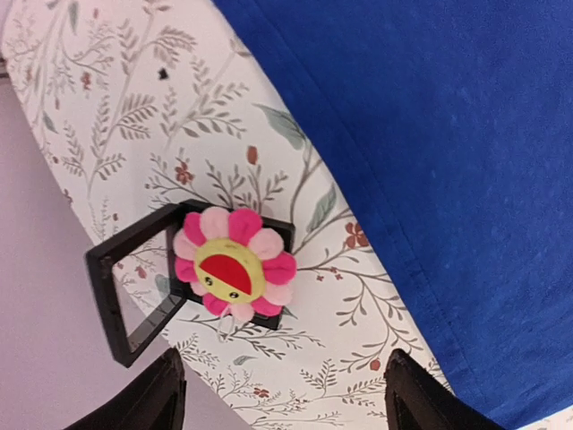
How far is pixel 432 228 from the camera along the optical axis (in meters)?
0.137

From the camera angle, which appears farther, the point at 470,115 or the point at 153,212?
the point at 153,212

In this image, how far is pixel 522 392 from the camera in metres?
0.144

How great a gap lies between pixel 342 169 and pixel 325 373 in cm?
14.1

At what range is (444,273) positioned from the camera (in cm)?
14.1

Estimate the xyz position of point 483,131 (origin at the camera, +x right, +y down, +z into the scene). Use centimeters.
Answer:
(9.0, -3.6, 11.5)

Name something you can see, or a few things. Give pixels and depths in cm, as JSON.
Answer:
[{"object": "small dark square tray", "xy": [113, 288], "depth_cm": 11.7}, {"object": "brooch", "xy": [235, 263], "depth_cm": 15.0}]

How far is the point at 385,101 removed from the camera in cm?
12.6

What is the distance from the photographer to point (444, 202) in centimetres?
13.1

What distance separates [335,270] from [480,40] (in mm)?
138

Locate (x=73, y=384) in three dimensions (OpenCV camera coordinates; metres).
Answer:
(-0.173, 0.144, 0.182)

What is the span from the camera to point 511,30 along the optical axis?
0.312ft

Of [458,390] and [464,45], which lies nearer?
[464,45]

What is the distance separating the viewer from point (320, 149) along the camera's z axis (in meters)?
0.142

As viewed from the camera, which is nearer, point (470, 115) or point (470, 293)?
point (470, 115)

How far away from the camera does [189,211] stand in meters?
0.171

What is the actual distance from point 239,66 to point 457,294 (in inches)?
6.53

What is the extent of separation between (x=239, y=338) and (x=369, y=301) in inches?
3.90
